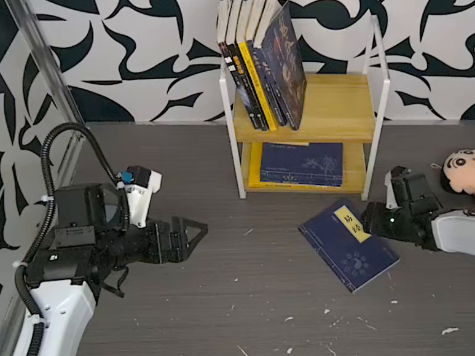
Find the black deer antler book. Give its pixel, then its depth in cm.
(250, 89), 86.0 cm
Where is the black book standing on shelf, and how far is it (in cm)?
(226, 49), 80.0 cm
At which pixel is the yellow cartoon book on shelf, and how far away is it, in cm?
(255, 179), 106.3 cm
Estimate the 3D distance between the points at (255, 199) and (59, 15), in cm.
60.3
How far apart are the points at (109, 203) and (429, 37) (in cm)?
82.7
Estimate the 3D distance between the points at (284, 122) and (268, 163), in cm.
16.0
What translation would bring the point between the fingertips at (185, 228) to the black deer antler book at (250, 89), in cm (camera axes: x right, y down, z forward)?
10.6, -24.7, 6.6
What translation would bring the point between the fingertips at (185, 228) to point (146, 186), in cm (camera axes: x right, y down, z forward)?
-4.5, -7.4, -7.6
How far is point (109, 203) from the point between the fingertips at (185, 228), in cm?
16.6
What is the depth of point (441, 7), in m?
1.039
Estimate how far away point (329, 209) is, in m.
1.047
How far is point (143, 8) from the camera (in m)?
1.037
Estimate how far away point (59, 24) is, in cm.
105.0
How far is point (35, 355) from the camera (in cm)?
46.0
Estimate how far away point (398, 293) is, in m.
0.944
